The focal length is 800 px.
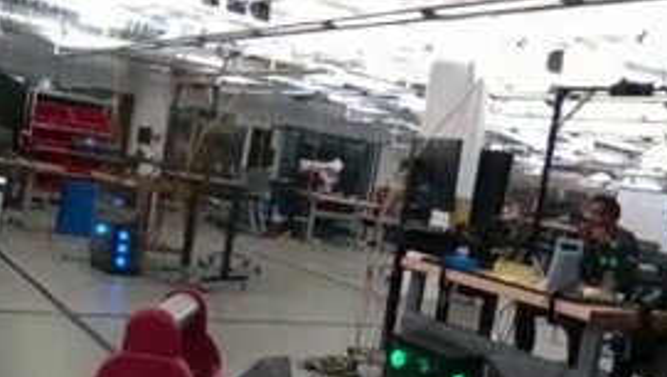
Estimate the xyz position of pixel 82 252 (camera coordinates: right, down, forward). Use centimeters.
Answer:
(-194.6, 49.9, 616.3)

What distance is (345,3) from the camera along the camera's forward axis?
5.84 m

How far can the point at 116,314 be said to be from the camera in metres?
5.01

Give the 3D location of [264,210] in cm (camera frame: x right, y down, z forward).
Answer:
(-52.9, 17.5, 613.8)

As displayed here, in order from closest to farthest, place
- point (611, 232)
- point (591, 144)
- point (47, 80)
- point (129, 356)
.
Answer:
point (129, 356) < point (611, 232) < point (591, 144) < point (47, 80)

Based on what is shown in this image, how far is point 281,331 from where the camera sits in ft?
17.09

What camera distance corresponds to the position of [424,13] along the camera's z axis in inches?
218.12

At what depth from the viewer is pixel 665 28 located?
17.227 feet

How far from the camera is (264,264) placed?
20.578ft

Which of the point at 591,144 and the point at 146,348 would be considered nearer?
the point at 146,348

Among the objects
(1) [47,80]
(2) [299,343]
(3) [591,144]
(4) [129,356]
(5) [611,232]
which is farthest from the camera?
(1) [47,80]

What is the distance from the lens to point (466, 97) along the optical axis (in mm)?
4810

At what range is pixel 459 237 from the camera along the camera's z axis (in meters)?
4.03

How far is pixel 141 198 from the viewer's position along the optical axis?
6.09 metres

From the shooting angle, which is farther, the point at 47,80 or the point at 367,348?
the point at 47,80

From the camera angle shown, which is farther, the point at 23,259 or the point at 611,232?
the point at 23,259

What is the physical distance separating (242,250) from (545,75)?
261.0 cm

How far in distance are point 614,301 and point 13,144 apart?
4.32 meters

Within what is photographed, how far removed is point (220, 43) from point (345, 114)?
105.2 centimetres

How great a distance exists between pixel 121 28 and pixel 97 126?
734mm

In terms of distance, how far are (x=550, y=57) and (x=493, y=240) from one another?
189.5 centimetres

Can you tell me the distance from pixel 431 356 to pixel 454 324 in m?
0.39

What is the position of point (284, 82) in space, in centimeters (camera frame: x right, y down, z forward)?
(-36.4, -76.9, 598.1)
